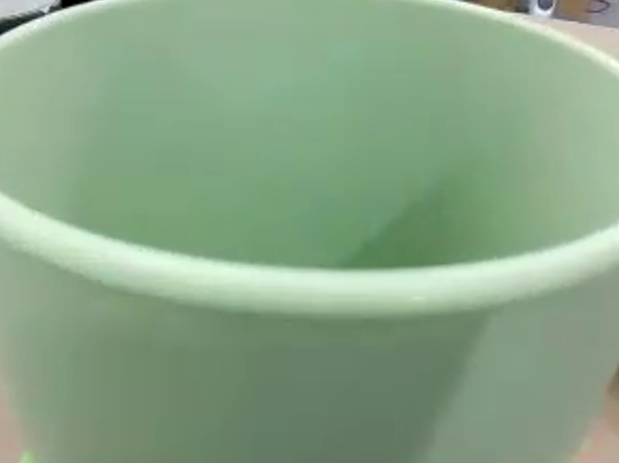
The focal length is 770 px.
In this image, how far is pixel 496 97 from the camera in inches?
4.29

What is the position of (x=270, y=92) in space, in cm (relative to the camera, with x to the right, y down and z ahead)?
(-0.6, -2.2, 12.0)

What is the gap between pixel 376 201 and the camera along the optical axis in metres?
0.13

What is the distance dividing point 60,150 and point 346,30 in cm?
4.7

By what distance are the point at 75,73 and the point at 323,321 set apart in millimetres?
65

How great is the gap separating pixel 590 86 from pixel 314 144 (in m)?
0.05

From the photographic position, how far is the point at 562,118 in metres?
0.10

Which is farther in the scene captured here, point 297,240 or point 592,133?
point 297,240

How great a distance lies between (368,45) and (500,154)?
0.086 feet

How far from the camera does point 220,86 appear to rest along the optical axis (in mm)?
118

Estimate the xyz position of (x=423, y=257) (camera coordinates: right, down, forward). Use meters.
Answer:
(0.019, 0.004, 0.125)

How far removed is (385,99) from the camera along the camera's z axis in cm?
11.9

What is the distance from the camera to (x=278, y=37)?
116 millimetres

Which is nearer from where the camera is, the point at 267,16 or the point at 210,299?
the point at 210,299

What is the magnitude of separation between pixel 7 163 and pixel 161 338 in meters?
0.05

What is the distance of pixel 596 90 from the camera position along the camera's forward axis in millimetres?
93

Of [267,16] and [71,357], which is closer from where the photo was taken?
[71,357]

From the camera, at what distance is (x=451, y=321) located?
5.4cm

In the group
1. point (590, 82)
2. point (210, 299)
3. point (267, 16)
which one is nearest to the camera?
point (210, 299)

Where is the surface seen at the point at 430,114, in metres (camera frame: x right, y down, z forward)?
(0.019, -0.018, 0.117)

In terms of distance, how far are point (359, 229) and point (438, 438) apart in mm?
69

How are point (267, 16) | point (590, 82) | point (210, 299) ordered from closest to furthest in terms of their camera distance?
1. point (210, 299)
2. point (590, 82)
3. point (267, 16)

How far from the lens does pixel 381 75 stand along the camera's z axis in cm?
11.7
